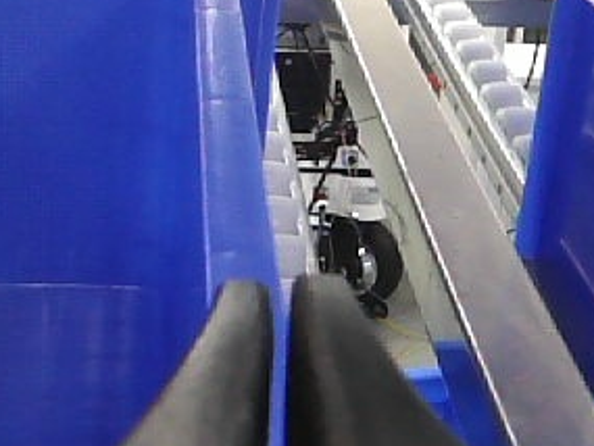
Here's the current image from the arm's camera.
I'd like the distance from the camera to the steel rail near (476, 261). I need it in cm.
46.4 centimeters

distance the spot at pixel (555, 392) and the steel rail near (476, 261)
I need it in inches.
3.5 inches

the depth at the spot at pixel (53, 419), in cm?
38.7 centimeters

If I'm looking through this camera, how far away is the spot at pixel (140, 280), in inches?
17.6 inches

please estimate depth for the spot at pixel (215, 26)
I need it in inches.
12.2 inches

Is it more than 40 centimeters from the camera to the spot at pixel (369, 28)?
Yep

